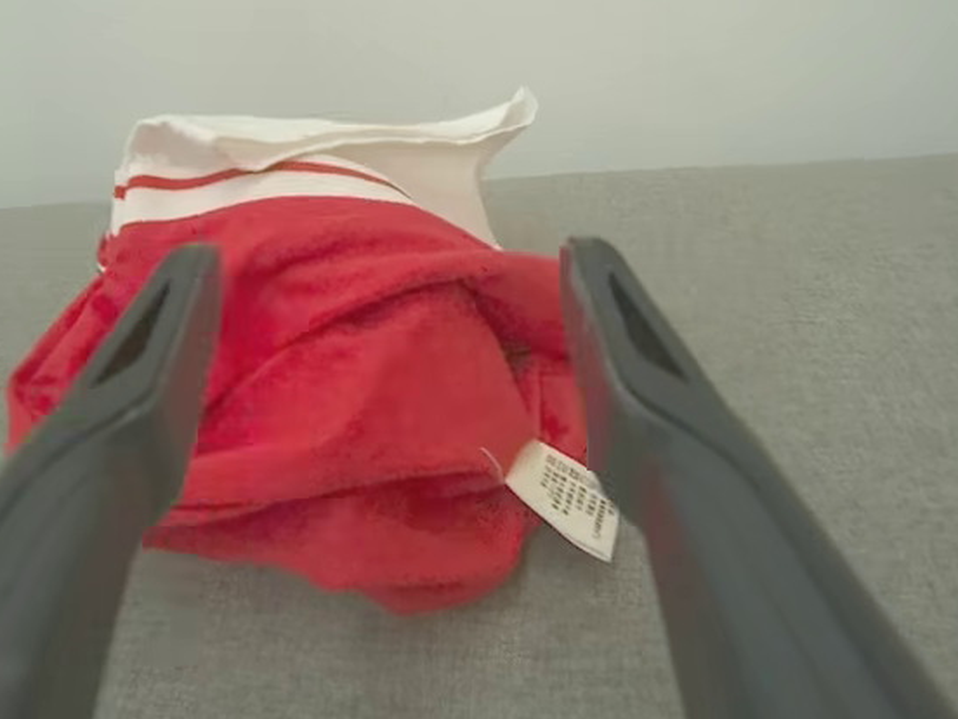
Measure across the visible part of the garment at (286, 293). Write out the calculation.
True size ≈ 12.0 cm
Edges: (274, 122), (308, 577)
Size in pixels = √((308 − 274)² + (577 − 122)²) = 456 px
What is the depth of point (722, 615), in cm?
6.7
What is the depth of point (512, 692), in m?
0.203
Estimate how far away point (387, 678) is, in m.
0.210
